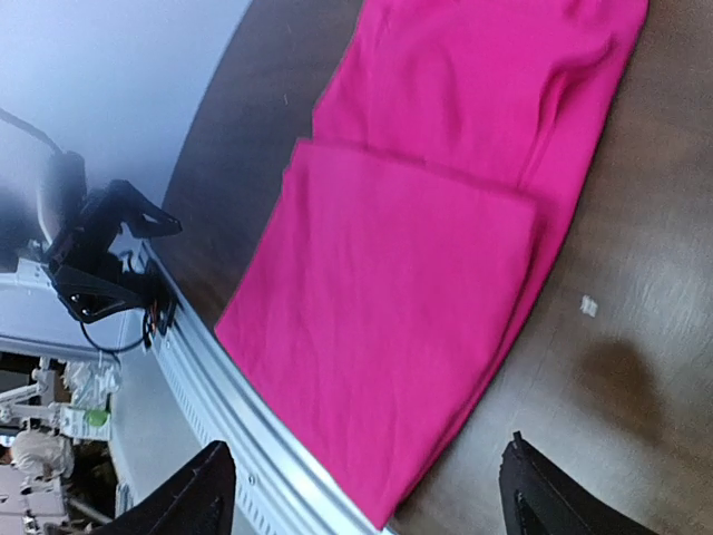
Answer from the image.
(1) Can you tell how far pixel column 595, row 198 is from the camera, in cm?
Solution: 16.7
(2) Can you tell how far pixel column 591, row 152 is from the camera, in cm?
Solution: 16.4
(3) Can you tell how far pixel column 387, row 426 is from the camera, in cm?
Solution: 20.8
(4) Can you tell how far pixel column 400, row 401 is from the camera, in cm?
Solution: 20.7
